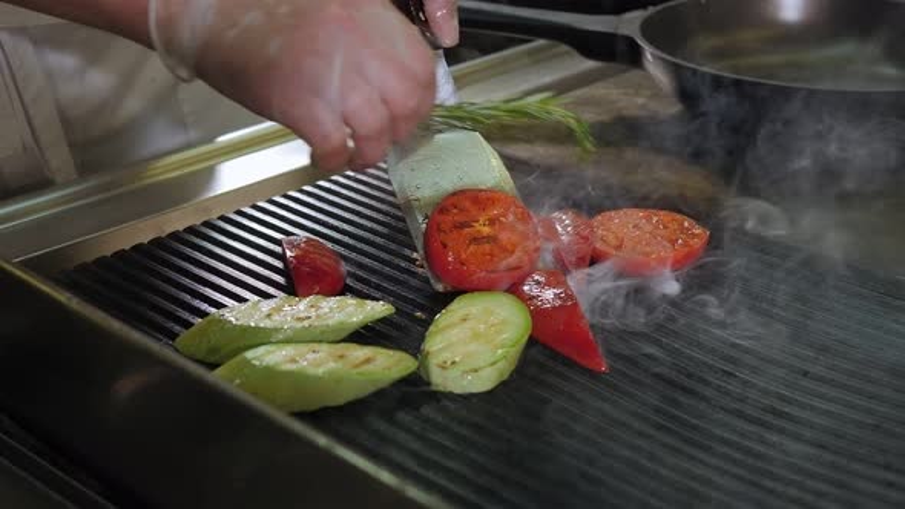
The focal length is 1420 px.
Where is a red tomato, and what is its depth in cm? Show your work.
Location: (480, 239)
Endpoints: (425, 238), (539, 241)
Size in the image = sqrt((539 - 425)^2 + (241 - 238)^2) = 114 px
Actual size ≈ 6.3 cm
Depth = focal length * actual size / size in the image = 1420 * 6.3 / 114 = 78.5 cm
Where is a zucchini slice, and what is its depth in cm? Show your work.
Location: (278, 324)
Endpoints: (175, 342), (391, 305)
Size in the image = sqrt((391 - 175)^2 + (342 - 305)^2) = 219 px
Actual size ≈ 11.5 cm
Depth = focal length * actual size / size in the image = 1420 * 11.5 / 219 = 74.6 cm
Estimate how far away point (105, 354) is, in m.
0.664
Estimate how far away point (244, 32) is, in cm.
67.5
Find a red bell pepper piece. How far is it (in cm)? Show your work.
Location: (559, 318)
Endpoints: (528, 275), (598, 371)
Size in the image = sqrt((598 - 528)^2 + (371 - 275)^2) = 119 px
Actual size ≈ 6.4 cm
Depth = focal length * actual size / size in the image = 1420 * 6.4 / 119 = 76.4 cm
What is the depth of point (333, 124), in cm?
67.3
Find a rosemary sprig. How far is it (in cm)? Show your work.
Location: (511, 117)
Endpoints: (433, 112), (586, 123)
Size in the image = sqrt((586 - 433)^2 + (123 - 112)^2) = 153 px
Actual size ≈ 10.7 cm
Depth = focal length * actual size / size in the image = 1420 * 10.7 / 153 = 99.3 cm
